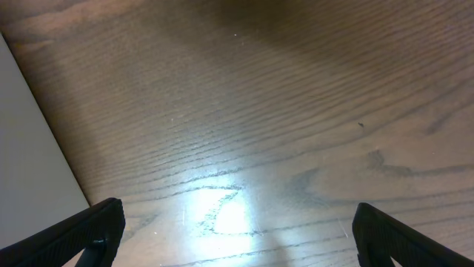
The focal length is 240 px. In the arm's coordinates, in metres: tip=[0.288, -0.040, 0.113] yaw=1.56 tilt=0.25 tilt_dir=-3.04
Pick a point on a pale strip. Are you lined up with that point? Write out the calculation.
Pale strip: pixel (33, 148)
Where the gripper would land: (239, 146)
Error right in the image ~ -0.173 m
Error up in the image ~ 0.002 m
Image right, in the arm's axes = (cos(yaw), sin(yaw)) = (cos(1.56), sin(1.56)) = (0.011, 1.000)
Image up, in the arm's axes = (-sin(yaw), cos(yaw)) = (-1.000, 0.011)
Move = error right * image right + error up * image up = -0.173 * (0.011, 1.000) + 0.002 * (-1.000, 0.011) = (-0.004, -0.173) m
Target = tip + move = (0.288, -0.040) + (-0.004, -0.173) = (0.284, -0.213) m
Length of the move = sqrt((-0.004)**2 + (-0.173)**2) = 0.173 m
Lined up (within 0.02 m)? 0.173 >= 0.02, so no
